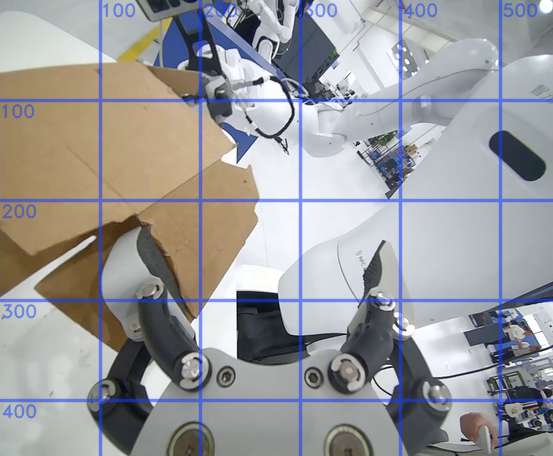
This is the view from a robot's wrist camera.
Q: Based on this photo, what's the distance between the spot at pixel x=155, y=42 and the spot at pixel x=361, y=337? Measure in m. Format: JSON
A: {"answer_m": 3.20}
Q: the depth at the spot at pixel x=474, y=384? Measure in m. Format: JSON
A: {"answer_m": 3.25}
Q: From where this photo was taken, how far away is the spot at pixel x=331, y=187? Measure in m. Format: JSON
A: {"answer_m": 3.62}
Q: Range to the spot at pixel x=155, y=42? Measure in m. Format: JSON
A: {"answer_m": 2.10}
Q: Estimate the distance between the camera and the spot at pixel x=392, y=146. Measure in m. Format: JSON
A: {"answer_m": 6.01}
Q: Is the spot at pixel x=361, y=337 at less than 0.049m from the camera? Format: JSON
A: {"answer": false}
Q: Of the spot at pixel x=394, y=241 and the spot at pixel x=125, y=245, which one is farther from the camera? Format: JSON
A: {"answer": "spot at pixel x=394, y=241"}
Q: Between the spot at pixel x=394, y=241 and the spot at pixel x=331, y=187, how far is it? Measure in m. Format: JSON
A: {"answer_m": 3.52}
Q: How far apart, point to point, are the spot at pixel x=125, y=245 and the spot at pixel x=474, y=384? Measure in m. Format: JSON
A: {"answer_m": 5.55}
